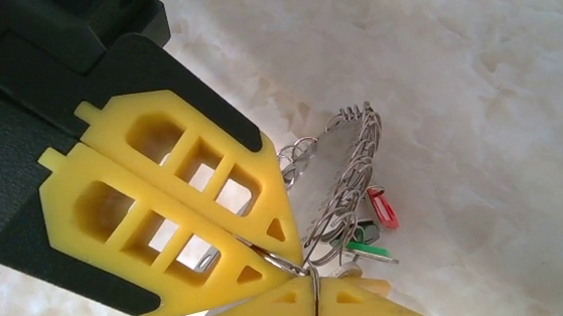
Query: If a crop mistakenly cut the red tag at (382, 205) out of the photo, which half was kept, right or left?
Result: left
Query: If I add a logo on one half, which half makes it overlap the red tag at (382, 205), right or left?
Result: right
